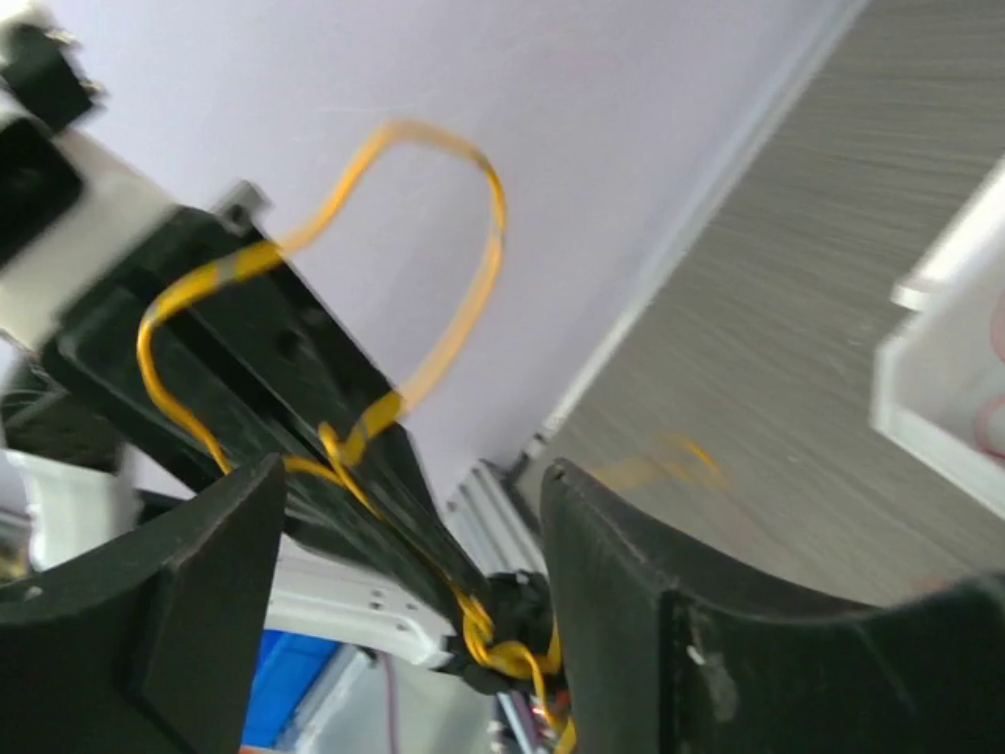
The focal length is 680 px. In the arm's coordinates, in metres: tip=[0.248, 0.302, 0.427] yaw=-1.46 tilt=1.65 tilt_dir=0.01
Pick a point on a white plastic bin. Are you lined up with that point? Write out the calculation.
White plastic bin: at (941, 373)
Going straight down, the gripper lands: right of the picture
Offset right in the picture ≈ 0.065 m (measured in the arm's xy plane; from this camera angle, the point appears left of the landing spot)
Offset up in the picture ≈ 0.222 m
Picture right, in the arm's axes = (cos(yaw), sin(yaw)) = (cos(-1.46), sin(-1.46)) = (0.111, -0.994)
Picture up, in the arm's axes = (-sin(yaw), cos(yaw)) = (0.994, 0.111)
Move = offset right × picture right + offset up × picture up = 0.065 × (0.111, -0.994) + 0.222 × (0.994, 0.111) = (0.228, -0.040) m
Goal = tip + move = (0.248, 0.302) + (0.228, -0.040) = (0.476, 0.262) m
Distance to move = √(0.228² + (-0.040)²) = 0.231 m
Lined up (within 0.02 m)? 0.231 ≥ 0.02, so no
